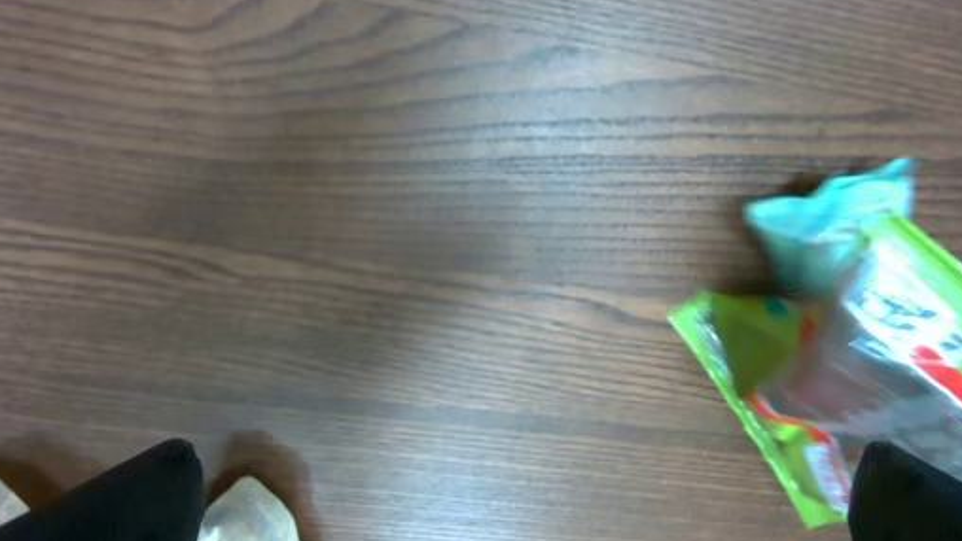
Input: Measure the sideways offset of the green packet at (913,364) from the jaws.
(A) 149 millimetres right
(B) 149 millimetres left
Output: A
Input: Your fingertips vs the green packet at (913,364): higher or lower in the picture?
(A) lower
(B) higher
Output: A
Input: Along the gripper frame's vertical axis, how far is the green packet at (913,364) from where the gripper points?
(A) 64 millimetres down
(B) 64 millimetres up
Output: A
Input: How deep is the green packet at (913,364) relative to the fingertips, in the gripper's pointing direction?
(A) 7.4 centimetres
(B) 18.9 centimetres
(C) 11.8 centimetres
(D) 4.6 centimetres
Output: C
